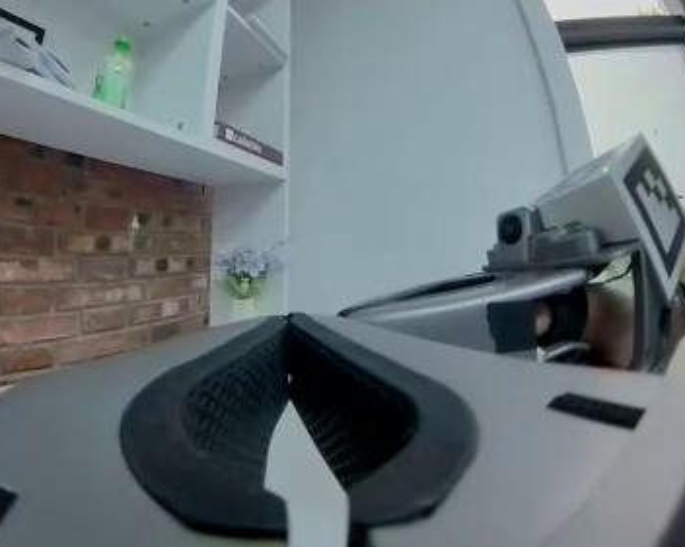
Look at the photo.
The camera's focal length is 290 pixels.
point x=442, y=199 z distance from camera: 88.5 cm
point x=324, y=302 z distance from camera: 103.4 cm
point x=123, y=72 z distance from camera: 33.2 cm
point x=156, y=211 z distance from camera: 64.5 cm
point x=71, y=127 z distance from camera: 26.1 cm
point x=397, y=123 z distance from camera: 88.7 cm
